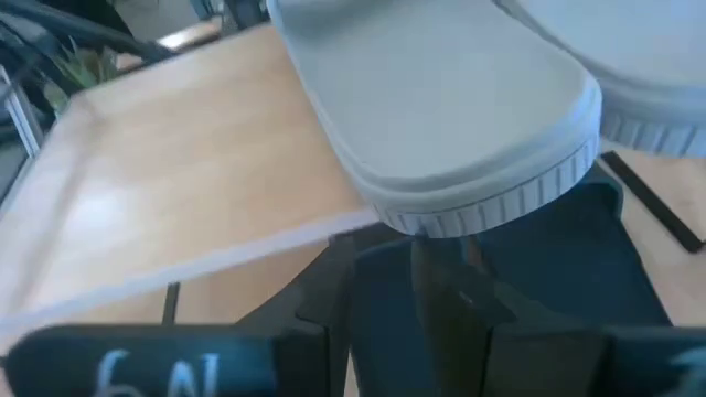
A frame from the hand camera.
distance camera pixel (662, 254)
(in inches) 9.1 inches
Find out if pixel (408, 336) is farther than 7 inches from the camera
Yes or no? yes
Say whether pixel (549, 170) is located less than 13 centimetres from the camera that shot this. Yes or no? yes
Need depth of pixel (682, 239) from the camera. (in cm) 23.2 centimetres
